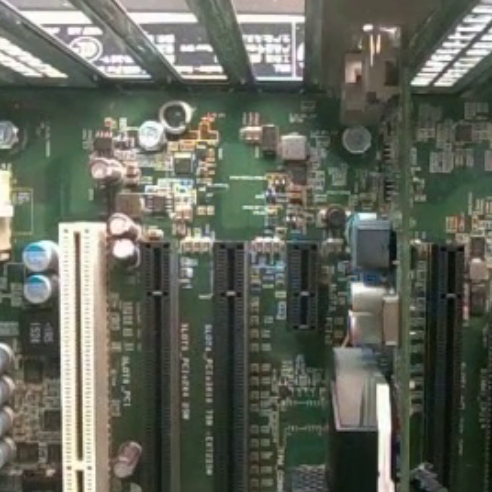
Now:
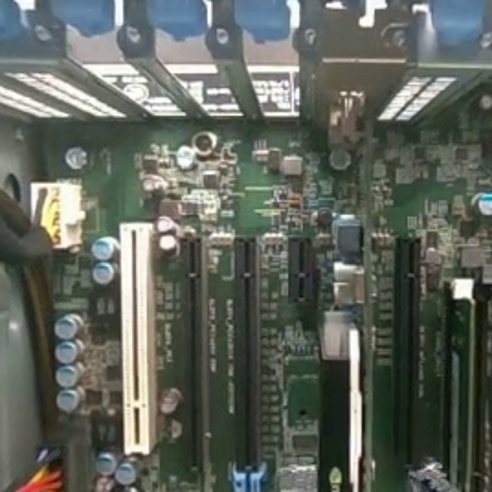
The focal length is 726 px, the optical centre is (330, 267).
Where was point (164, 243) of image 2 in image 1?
[119, 249]
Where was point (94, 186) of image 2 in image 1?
[28, 172]
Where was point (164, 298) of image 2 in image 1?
[121, 322]
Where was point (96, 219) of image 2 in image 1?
[30, 216]
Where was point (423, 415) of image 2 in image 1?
[462, 480]
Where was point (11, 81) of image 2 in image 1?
out of view
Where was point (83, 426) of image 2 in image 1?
out of view
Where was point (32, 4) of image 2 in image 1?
out of view
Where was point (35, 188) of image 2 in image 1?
out of view
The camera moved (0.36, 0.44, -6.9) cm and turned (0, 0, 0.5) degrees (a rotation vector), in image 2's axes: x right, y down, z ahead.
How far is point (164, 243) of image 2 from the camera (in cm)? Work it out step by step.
Match in image 1: (119, 249)
Lens distortion: small
With the camera's turn undone = (119, 249) rotated by (0, 0, -0.5) degrees = (119, 251)
Disparity in x = 119 − 164 = -45 px
Pixels from centre = 119 − 330 = -211 px
Depth = (focal length × move right − pixels from centre × move ahead) / disparity = (726 × 0.36 − (-211) × (-6.9)) / (-45) = (261.36 − 1455.9) / (-45) = -1194.54 / (-45) = 26.5 cm
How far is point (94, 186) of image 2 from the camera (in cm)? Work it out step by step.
Match in image 1: (28, 172)
Lens distortion: small
With the camera's turn undone = (28, 172) rotated by (0, 0, -0.5) degrees = (27, 175)
Disparity in x = 27 − 94 = -67 px
Pixels from centre = 27 − 330 = -303 px
Depth = (focal length × move right − pixels from centre × move ahead) / disparity = (726 × 0.36 − (-303) × (-6.9)) / (-67) = (261.36 − 2090.7) / (-67) = -1829.34 / (-67) = 27.3 cm
